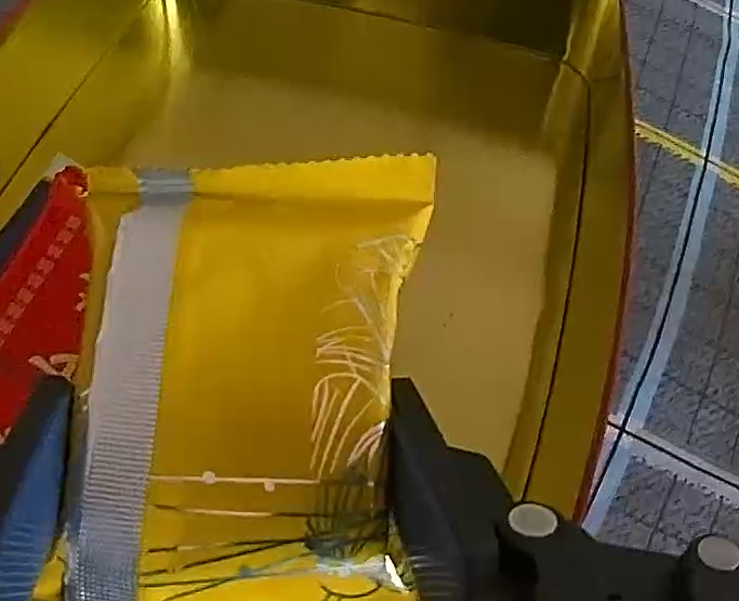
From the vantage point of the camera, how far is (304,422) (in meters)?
0.11

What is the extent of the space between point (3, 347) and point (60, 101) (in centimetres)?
10.9

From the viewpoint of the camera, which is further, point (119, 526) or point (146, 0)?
point (146, 0)

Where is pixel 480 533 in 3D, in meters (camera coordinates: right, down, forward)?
(0.015, 0.030, 0.081)

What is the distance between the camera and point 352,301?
0.383 ft

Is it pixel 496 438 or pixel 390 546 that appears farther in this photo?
pixel 496 438

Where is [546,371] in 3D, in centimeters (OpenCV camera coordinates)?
(4.8, 2.0, 17.5)

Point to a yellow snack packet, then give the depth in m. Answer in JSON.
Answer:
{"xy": [258, 386], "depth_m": 0.108}

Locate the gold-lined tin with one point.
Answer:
[615,158]

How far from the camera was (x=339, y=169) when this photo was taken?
0.429 feet

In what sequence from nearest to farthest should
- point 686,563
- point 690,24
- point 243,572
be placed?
point 686,563
point 243,572
point 690,24

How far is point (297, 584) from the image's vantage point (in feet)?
0.32

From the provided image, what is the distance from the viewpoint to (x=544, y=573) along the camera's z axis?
7.4 centimetres

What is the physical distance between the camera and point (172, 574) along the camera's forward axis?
9.4 centimetres

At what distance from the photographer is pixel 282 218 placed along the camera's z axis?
0.12m

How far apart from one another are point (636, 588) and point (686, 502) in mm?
98

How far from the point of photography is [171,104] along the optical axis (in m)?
0.21

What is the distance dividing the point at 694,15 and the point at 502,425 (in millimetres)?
216

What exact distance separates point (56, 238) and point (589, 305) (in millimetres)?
129
